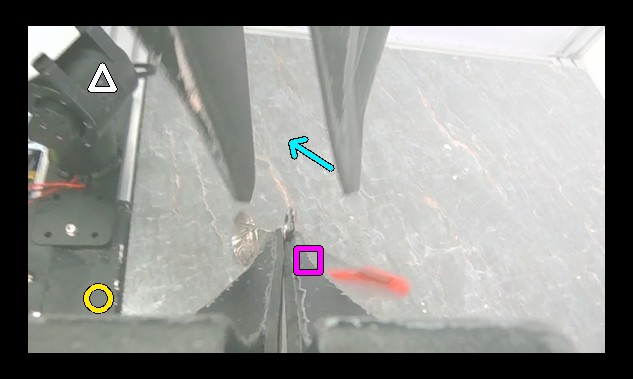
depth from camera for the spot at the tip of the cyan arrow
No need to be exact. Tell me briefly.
Around 51cm.

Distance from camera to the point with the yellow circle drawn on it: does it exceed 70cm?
Nope

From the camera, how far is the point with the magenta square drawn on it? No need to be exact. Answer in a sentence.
It's roughly 11cm from the lens.

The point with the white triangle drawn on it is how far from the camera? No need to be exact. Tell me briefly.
About 32cm from the camera.

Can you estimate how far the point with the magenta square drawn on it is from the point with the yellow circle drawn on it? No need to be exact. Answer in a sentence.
That's roughly 32cm.

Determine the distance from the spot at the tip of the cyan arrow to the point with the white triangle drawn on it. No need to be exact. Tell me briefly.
Roughly 23cm.

